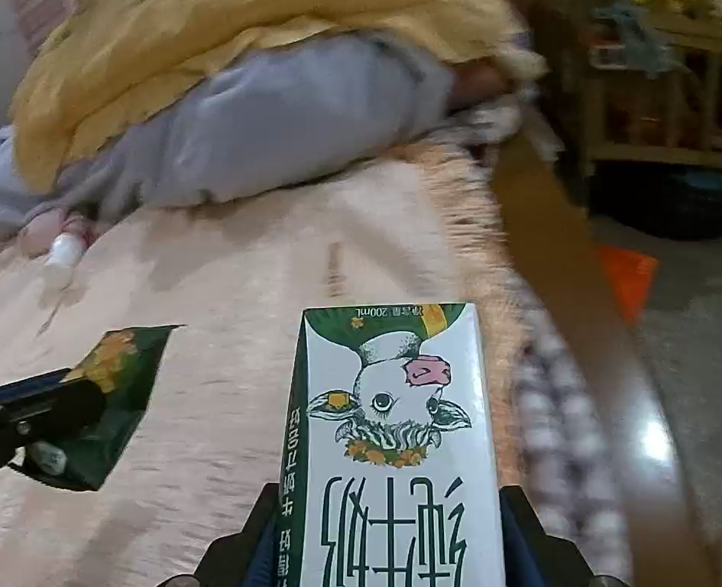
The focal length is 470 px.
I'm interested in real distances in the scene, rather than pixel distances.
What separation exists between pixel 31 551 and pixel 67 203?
504mm

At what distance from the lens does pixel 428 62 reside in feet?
1.271

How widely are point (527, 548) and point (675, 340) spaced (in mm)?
903

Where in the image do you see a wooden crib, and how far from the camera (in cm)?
(685, 65), 73.0 cm

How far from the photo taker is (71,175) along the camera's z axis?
1.845 ft

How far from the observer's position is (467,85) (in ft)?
1.431

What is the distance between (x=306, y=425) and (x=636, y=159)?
3.481ft

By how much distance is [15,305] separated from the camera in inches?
20.86

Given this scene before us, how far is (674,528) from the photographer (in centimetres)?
15.9

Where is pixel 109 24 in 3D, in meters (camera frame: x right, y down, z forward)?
(-0.318, -0.360, 0.470)

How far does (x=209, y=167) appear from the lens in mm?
412

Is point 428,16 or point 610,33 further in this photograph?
point 610,33

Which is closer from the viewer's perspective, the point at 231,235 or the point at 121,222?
the point at 231,235

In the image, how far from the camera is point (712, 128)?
79.8 centimetres

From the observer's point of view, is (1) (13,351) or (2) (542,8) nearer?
(1) (13,351)

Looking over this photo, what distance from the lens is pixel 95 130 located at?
52.2cm

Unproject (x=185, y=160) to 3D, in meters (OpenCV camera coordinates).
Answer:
(-0.168, -0.133, 0.422)

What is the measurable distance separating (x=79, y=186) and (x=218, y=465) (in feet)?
1.664
